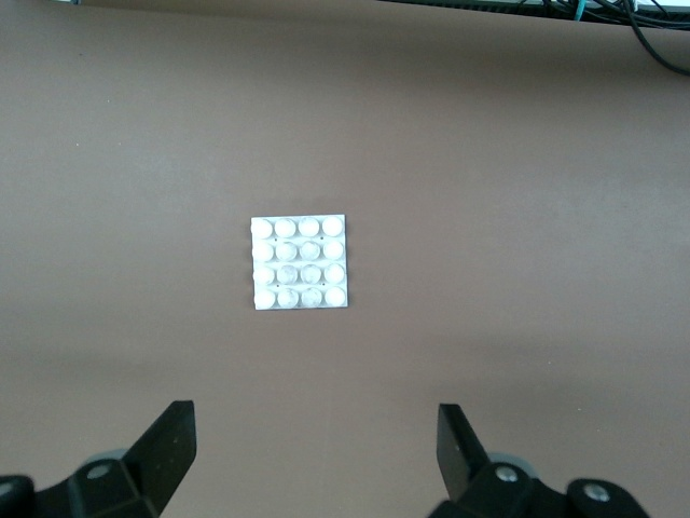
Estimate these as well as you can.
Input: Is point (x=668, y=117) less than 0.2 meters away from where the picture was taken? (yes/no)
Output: no
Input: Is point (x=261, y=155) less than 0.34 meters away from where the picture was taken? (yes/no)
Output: no
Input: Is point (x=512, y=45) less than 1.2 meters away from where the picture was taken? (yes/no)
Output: yes
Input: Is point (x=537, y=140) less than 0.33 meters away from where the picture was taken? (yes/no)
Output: no
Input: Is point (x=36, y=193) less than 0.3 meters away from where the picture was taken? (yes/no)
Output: no
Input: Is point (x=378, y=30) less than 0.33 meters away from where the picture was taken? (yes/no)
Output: no
